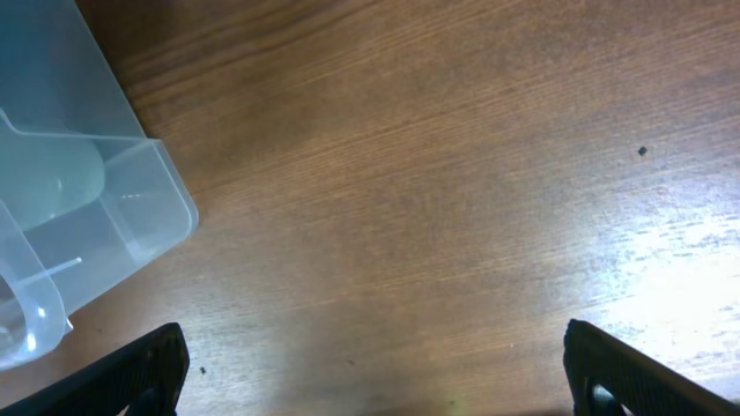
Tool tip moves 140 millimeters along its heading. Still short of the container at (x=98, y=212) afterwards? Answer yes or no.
Yes
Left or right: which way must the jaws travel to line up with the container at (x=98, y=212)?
Left
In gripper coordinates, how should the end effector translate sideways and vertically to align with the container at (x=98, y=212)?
216 millimeters left and 56 millimeters down
